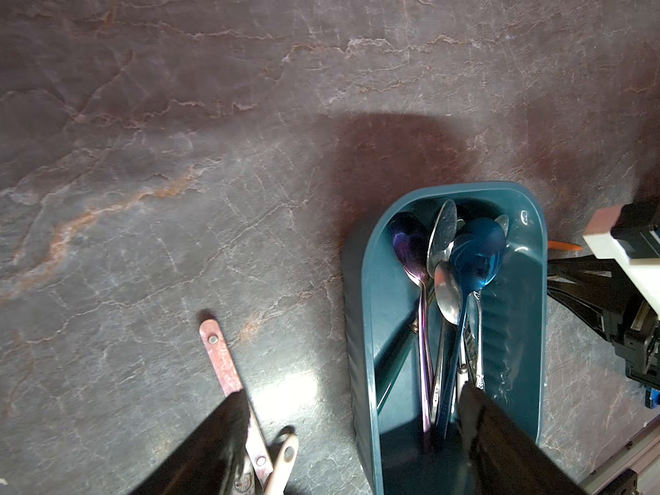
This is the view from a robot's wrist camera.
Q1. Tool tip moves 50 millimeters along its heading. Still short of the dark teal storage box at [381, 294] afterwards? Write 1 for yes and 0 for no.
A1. 1

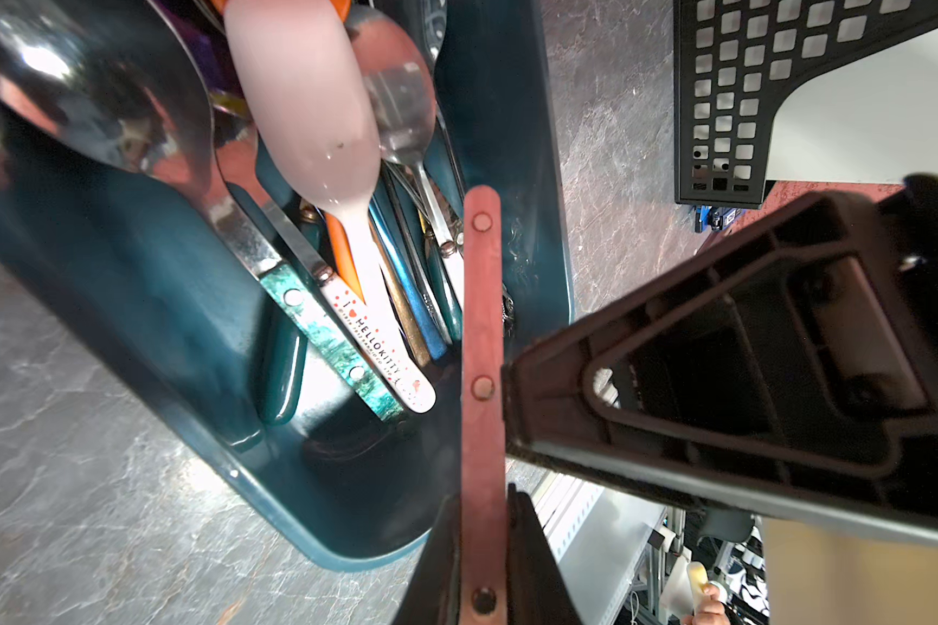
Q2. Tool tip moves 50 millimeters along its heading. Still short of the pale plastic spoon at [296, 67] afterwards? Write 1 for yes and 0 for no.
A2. 1

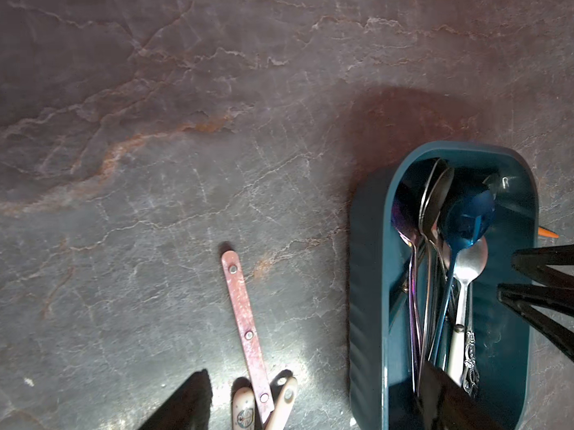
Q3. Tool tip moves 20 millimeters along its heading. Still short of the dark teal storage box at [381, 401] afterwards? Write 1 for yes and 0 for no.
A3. 1

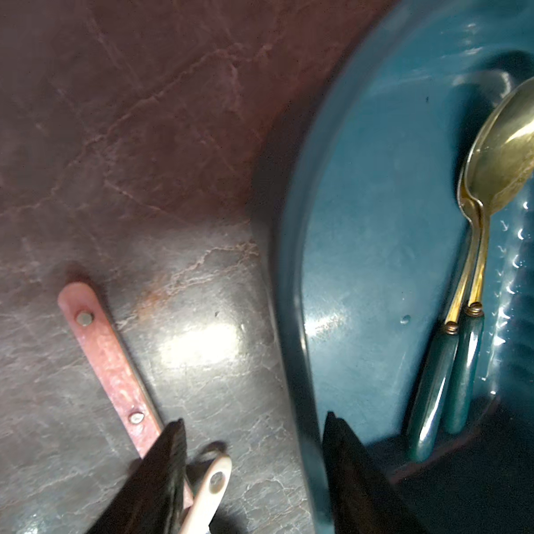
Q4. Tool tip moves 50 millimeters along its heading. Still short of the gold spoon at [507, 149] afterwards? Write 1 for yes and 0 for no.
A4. 1

